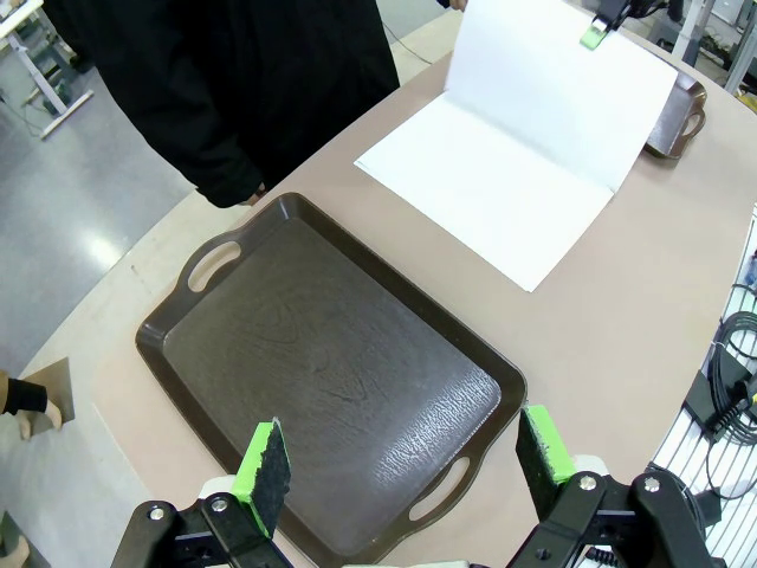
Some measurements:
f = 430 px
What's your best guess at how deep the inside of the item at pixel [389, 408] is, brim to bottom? about 1.9cm
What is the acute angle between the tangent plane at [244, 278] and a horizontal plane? about 1°
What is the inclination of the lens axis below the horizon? about 65°
